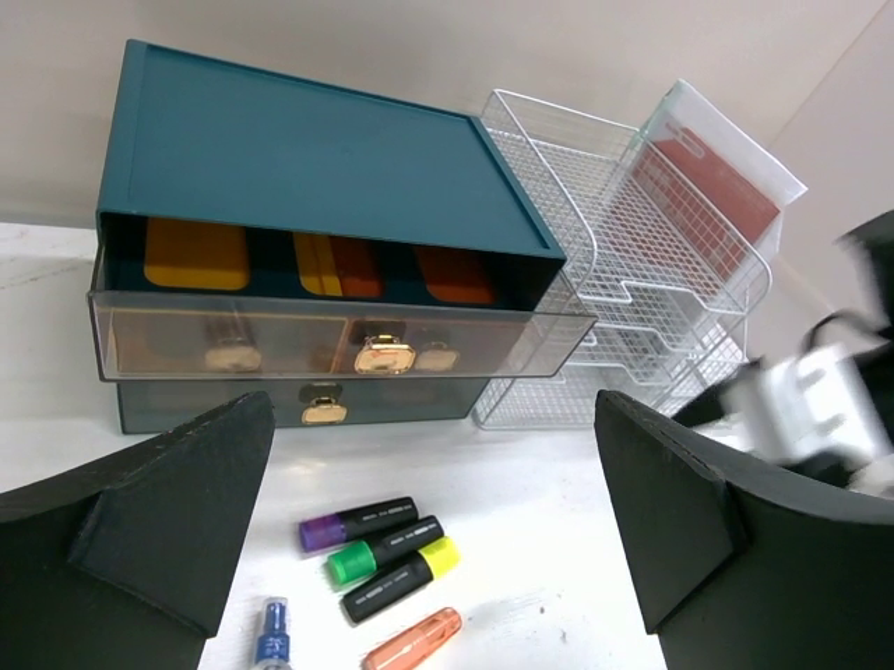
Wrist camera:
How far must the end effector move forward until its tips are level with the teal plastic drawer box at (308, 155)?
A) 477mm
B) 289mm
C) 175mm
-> B)
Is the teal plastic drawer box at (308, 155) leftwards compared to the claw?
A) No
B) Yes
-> B)
